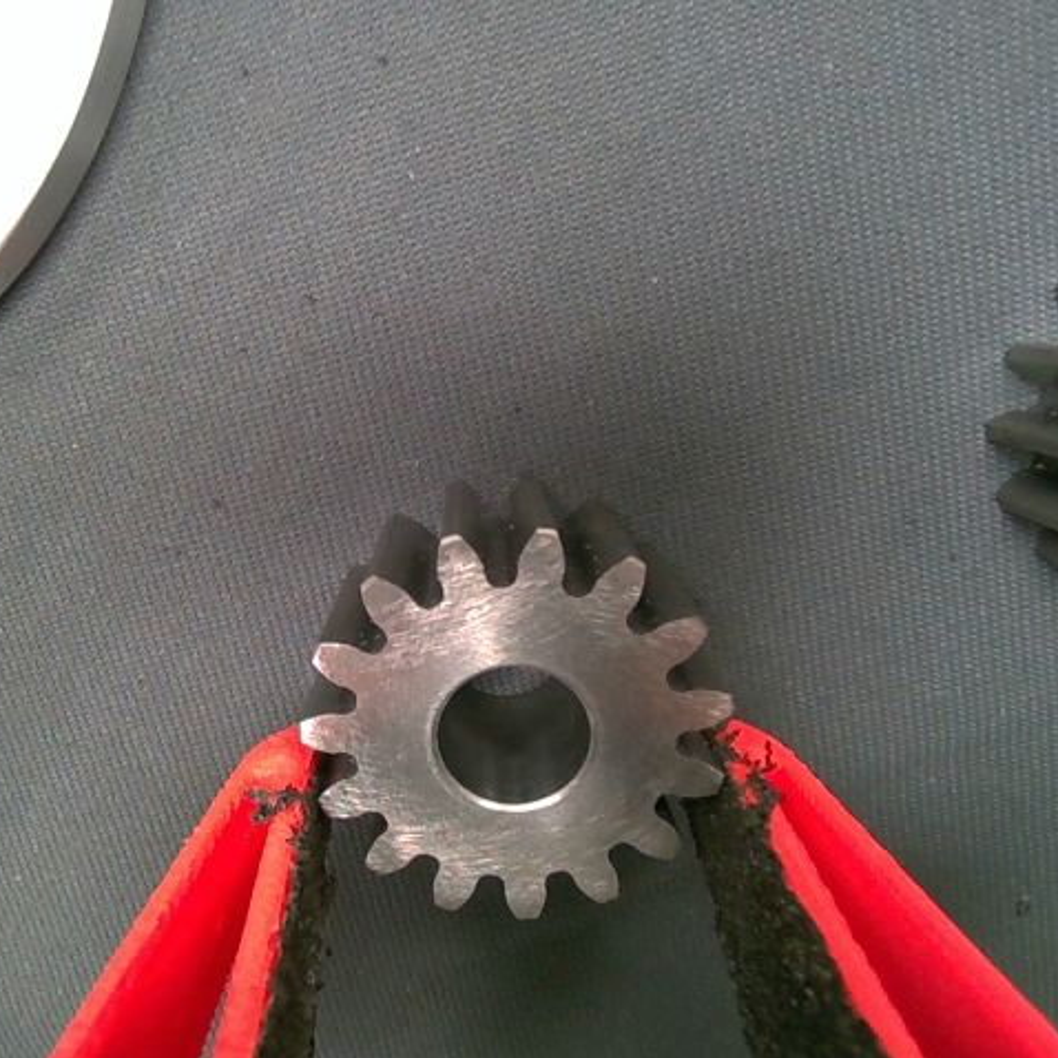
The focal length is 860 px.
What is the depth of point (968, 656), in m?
0.10
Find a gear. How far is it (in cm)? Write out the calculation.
Location: (507, 784)
Edges: (382, 813), (638, 602)
Size in pixels = √((638 - 382)² + (813 - 602)²) = 332 px
Actual size ≈ 3.1 cm
Depth = focal length · actual size / size in pixels = 860 · 3.1 / 332 = 8.0 cm
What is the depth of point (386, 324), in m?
0.10
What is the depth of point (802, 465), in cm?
9.8
